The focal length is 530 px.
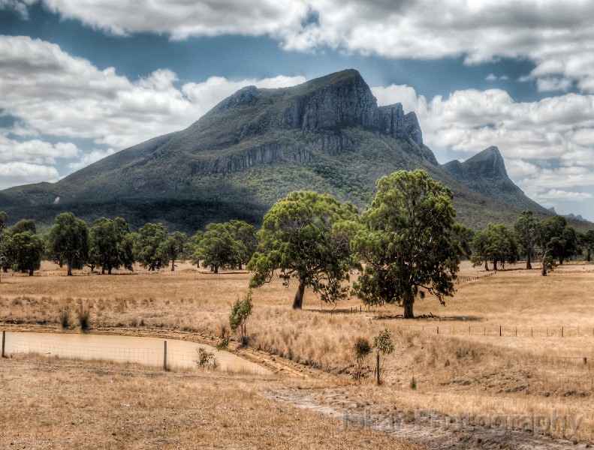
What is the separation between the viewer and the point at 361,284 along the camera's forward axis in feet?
146

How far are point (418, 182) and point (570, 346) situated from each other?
753 inches

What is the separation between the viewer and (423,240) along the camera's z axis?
147ft

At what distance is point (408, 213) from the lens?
150ft

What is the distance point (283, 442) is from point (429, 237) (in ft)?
110

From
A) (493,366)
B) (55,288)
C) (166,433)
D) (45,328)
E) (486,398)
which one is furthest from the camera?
(55,288)

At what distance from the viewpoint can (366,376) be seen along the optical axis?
28.6 metres

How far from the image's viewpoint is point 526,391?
909 inches

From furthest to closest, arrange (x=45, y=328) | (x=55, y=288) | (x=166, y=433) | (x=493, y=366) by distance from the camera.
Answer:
(x=55, y=288) → (x=45, y=328) → (x=493, y=366) → (x=166, y=433)

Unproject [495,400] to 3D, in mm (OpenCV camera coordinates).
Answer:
(7409, 6553, 19766)

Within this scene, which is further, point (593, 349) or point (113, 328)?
point (113, 328)

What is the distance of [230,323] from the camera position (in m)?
38.8

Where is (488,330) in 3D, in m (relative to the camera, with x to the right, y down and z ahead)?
(13.51, 7.44, 37.31)

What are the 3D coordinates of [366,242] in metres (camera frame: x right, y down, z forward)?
(5.66, 1.45, 43.31)

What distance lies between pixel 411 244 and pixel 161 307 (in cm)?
2299

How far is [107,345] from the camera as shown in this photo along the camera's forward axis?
1478 inches

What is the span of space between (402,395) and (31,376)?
48.3ft

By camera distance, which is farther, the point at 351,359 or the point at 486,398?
the point at 351,359

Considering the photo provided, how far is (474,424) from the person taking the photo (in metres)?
15.3

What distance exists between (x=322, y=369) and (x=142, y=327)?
19162 mm

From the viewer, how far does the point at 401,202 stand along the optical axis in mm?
46188

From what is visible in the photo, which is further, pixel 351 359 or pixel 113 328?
pixel 113 328

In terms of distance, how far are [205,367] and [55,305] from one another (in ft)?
80.0
